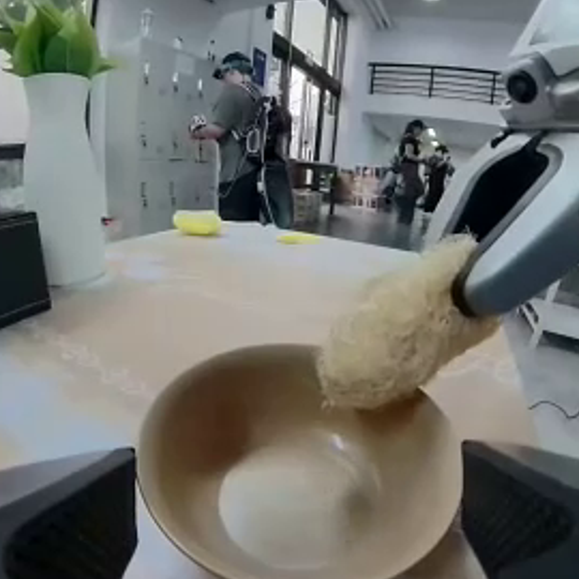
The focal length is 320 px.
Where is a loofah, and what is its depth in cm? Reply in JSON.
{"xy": [404, 329], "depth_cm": 12.0}
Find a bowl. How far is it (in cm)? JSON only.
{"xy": [294, 496], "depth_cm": 12.9}
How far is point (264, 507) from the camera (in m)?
0.123
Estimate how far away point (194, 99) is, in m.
2.429
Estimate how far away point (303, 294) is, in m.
0.366
